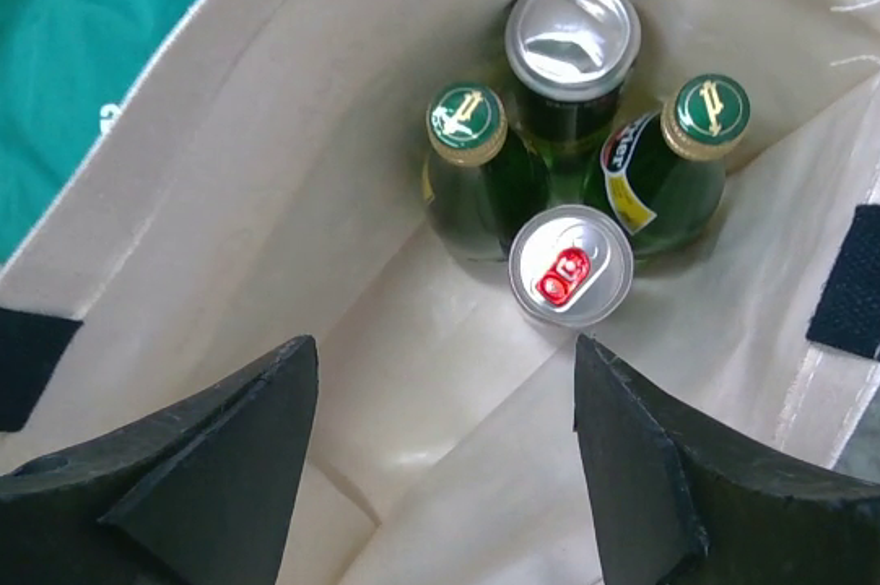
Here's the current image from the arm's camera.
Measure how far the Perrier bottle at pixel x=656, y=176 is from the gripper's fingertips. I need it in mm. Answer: 155 millimetres
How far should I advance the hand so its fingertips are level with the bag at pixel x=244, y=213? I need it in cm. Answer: 8.8 centimetres
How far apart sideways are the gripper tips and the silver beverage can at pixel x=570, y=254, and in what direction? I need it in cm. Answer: right by 4.9 centimetres
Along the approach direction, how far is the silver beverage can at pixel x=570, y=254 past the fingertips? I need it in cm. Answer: 9.7 centimetres
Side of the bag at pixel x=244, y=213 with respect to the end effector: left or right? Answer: left
